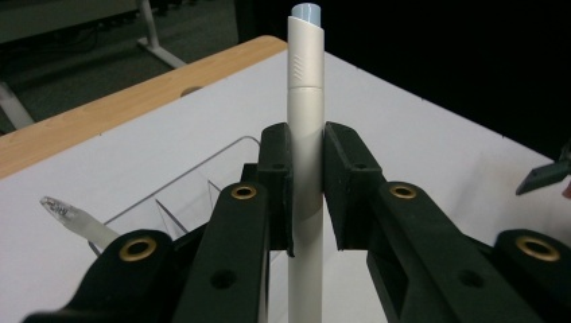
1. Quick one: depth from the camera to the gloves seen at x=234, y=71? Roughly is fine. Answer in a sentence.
I'd need a view that shows the gloves, and this one doesn't.
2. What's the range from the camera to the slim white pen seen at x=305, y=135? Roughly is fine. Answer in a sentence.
I'd estimate 0.09 meters.
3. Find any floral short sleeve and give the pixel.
This photo doesn't show any floral short sleeve.
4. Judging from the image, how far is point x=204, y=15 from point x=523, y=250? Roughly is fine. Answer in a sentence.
I get 2.47 meters.
